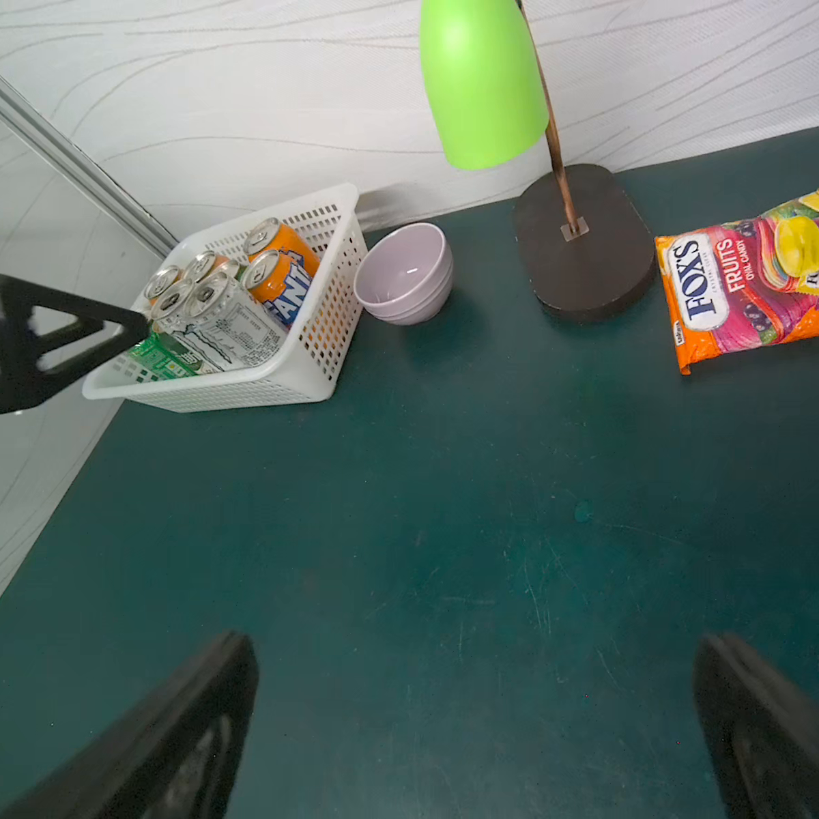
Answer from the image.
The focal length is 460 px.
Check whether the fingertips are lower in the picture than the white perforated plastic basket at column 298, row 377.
Yes
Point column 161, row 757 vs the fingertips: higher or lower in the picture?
Lower
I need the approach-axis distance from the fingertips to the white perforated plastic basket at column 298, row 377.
Approx. 0.388 meters
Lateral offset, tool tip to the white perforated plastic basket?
0.181 meters to the left
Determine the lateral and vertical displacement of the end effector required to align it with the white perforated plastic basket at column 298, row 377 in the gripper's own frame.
0.181 meters to the left, 0.110 meters down
